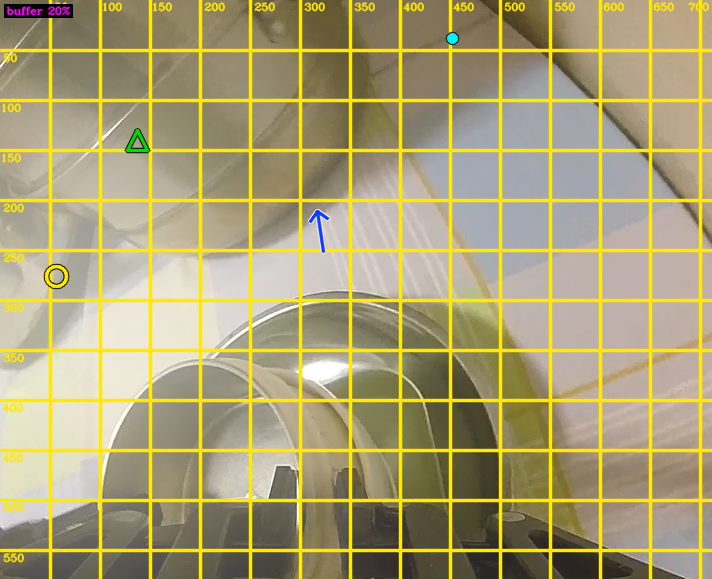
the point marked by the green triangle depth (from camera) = 0.274 metres
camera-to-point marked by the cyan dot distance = 0.377 metres
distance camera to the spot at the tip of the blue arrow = 0.368 metres
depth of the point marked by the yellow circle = 0.476 metres
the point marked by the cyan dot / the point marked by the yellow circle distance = 0.437 metres
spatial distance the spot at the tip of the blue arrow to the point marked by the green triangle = 0.138 metres
